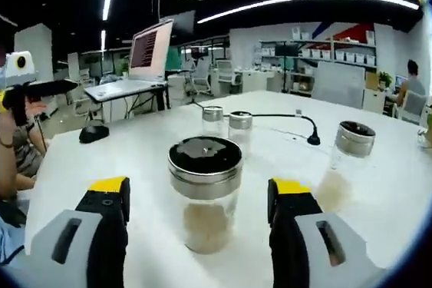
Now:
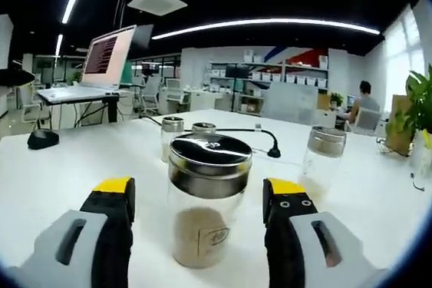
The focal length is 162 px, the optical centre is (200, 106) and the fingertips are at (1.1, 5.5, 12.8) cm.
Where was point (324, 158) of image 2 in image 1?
[351, 157]
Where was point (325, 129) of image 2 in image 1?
[357, 125]
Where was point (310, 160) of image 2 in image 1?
[339, 156]
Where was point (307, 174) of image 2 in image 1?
[335, 169]
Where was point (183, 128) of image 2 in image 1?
[221, 117]
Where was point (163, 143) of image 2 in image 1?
[204, 131]
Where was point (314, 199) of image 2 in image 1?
[336, 196]
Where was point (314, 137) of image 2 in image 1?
[341, 136]
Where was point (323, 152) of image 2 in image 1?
[349, 152]
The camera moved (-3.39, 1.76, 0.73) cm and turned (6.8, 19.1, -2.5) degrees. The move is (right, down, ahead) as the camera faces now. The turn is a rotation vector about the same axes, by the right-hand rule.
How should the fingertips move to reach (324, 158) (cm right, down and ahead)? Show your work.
Same point in image 1: (351, 157)
Lens distortion: too large to triangulate
Depth by eye ≈ 14.3 cm
Right of the camera ≈ 14.8 cm
Down from the camera ≈ 6.1 cm
Offset = (right, down, depth) − fingertips = (14.8, 6.1, 14.3) − (1.1, 5.5, 12.8) = (13.7, 0.6, 1.5) cm
If I closed now, would that point be between the fingertips? no
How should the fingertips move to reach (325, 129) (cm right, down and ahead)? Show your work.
Same point in image 1: (357, 125)
Lens distortion: too large to triangulate
Depth by eye ≈ 16.5 cm
Right of the camera ≈ 16.6 cm
Down from the camera ≈ 3.0 cm
Offset = (right, down, depth) − fingertips = (16.6, 3.0, 16.5) − (1.1, 5.5, 12.8) = (15.5, -2.5, 3.7) cm
If I closed now, would that point be between the fingertips? no
